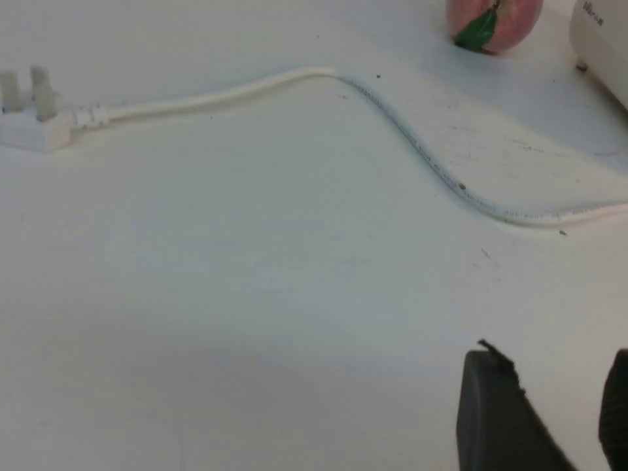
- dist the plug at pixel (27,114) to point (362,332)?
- About 17.8 centimetres.
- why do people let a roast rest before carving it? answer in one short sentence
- resting helps the meat hold on to its juices when it's cut.
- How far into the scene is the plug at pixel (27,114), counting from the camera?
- About 27.0 centimetres.
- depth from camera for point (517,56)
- About 49.7 centimetres.
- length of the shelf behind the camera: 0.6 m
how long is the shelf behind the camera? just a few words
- 0.6 m long
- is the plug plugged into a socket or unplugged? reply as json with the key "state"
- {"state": "unplugged"}
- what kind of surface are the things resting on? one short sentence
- they're resting on a flat white surface with a few small dark marks.
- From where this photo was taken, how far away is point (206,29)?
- About 39.6 centimetres.
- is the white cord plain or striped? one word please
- plain
